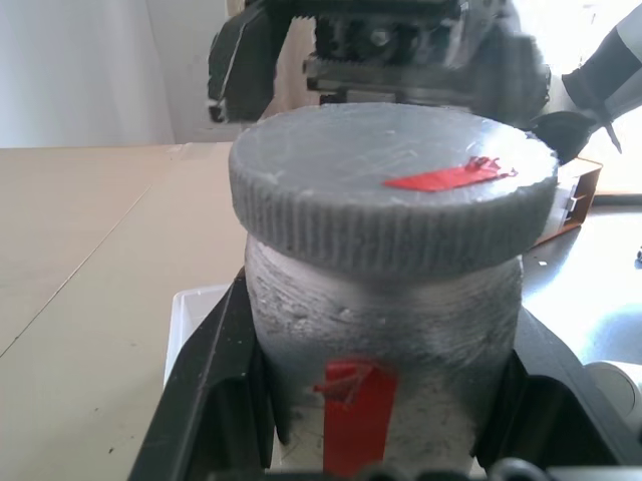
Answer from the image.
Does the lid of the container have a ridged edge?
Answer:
Yes, the lid has ridges around its edge.
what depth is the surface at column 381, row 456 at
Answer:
Roughly 7 cm from the viewpoint.
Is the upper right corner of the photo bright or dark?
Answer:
Bright
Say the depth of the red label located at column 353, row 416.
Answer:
About 6 cm from the camera.
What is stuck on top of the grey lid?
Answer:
A piece of red tape
